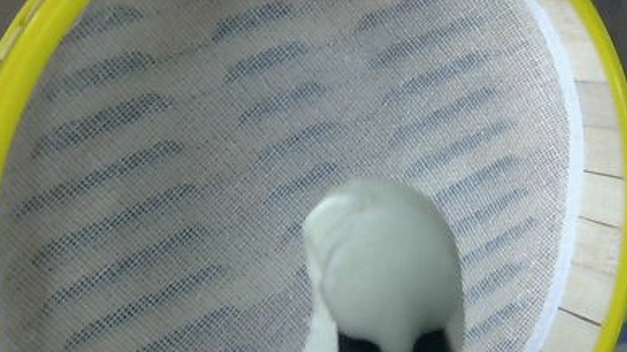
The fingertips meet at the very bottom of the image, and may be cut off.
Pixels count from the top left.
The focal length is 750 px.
To get the tool pointing straight at the cream-white bun at pixel 378,270, which way do I go and by how much, in m? Reply in plain English.

Getting the TCP in line with the cream-white bun at pixel 378,270 takes 0.002 metres to the left and 0.019 metres up.

Range to the cream-white bun at pixel 378,270, in m? Reply in plain English.

The cream-white bun at pixel 378,270 appears at a camera distance of 0.151 metres.

